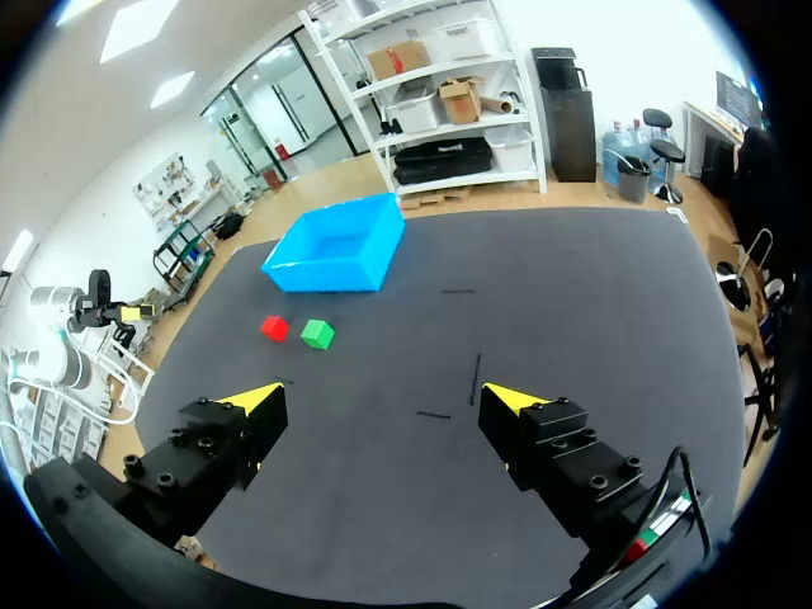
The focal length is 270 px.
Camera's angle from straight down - 44°
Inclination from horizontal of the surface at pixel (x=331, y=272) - 88°
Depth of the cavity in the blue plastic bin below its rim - 0.073 meters
